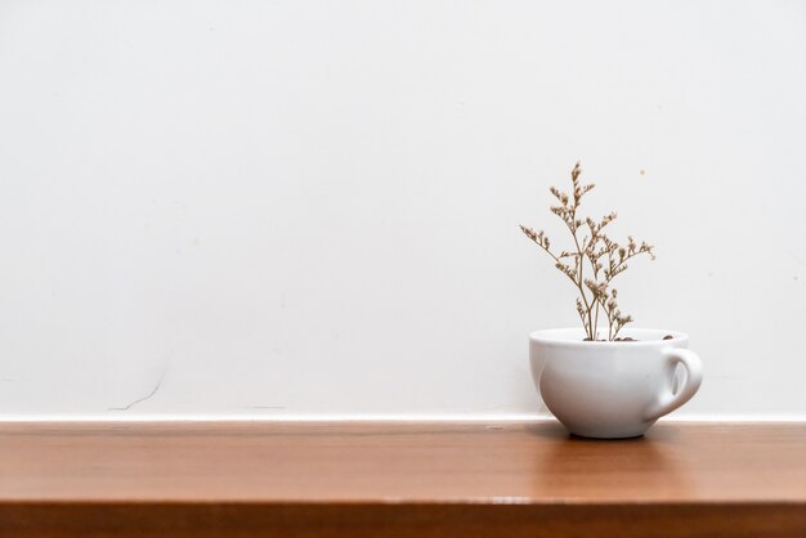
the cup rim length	11 cm
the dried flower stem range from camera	80 cm
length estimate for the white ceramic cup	11 cm
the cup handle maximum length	5 cm
